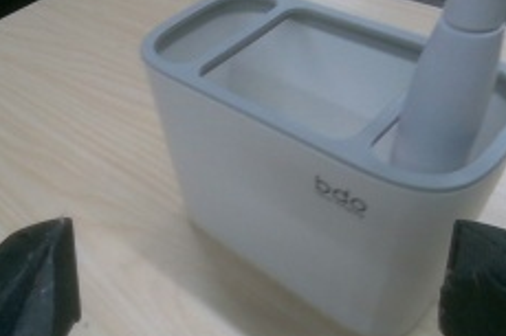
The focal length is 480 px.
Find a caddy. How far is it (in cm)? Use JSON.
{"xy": [333, 168], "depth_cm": 15.6}
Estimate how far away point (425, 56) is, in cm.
13.7
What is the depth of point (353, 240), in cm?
17.6
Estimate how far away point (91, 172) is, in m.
0.33
